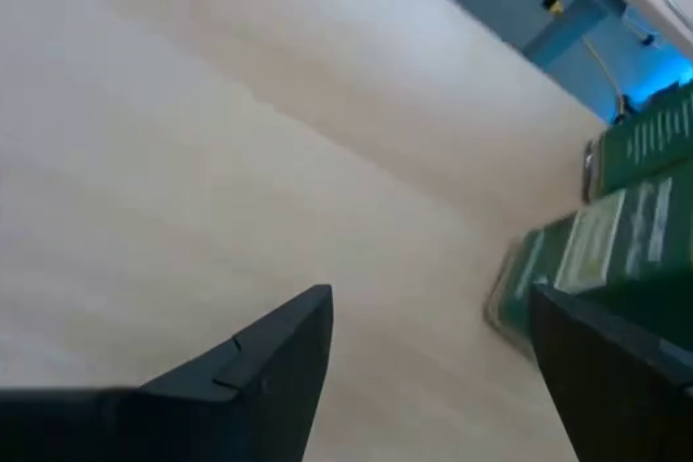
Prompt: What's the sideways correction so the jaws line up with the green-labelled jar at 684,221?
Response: It's 59 millimeters to the right.

